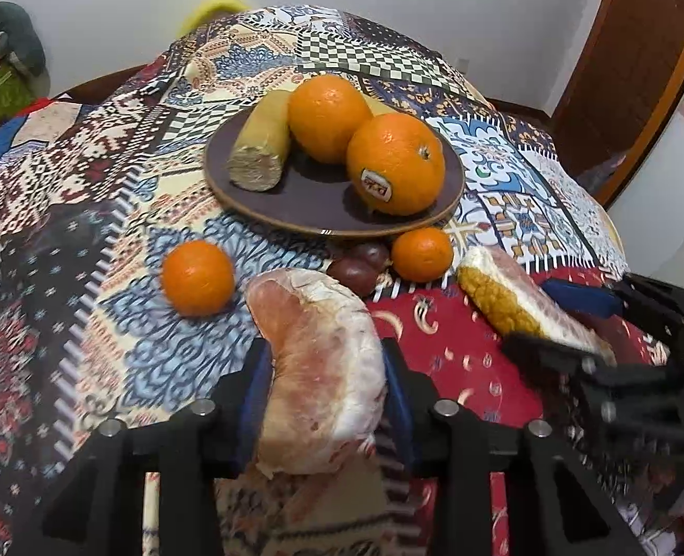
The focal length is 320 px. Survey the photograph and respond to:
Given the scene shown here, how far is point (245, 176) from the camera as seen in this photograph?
19.0cm

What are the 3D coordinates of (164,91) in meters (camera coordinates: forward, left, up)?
(0.290, 0.209, 0.221)

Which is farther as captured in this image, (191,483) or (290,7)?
(290,7)

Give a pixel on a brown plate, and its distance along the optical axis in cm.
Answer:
(304, 201), 19.9 cm

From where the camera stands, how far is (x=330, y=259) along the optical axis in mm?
180

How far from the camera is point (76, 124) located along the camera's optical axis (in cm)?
20.8

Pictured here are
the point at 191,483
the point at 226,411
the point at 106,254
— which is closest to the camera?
the point at 191,483

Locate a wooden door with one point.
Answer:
(638, 60)

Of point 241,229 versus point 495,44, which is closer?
point 241,229

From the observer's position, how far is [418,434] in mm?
72

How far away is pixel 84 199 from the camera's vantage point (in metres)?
0.17

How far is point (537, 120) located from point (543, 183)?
2.18 m

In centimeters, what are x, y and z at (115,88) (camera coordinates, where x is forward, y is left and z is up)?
(58.3, 60.0, 50.2)

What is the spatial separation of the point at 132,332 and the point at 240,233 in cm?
8.4

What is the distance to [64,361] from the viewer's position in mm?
104

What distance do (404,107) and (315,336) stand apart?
0.980ft

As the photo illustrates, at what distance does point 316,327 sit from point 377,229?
8.3 cm

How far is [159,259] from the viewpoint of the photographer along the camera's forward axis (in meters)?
0.16

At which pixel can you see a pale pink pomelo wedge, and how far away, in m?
(320,367), 0.105 m

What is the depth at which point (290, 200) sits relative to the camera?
7.79 inches

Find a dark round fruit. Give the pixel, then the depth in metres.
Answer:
(356,269), 0.162 metres
